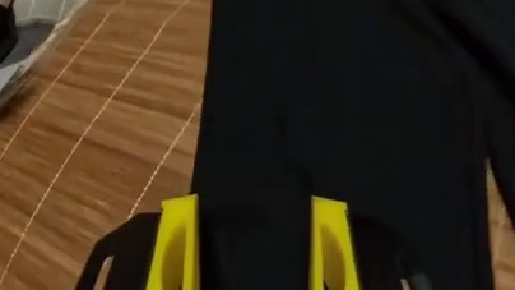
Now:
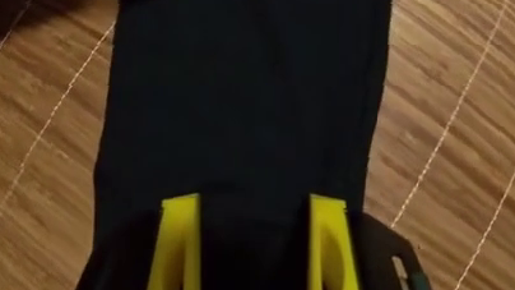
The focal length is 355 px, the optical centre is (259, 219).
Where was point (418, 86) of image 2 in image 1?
out of view
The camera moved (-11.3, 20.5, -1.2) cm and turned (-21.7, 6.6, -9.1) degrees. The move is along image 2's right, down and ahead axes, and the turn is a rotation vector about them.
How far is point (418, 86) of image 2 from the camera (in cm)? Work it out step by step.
Match in image 1: out of view, so can't triangulate
Depth by eye ≈ 22.9 cm
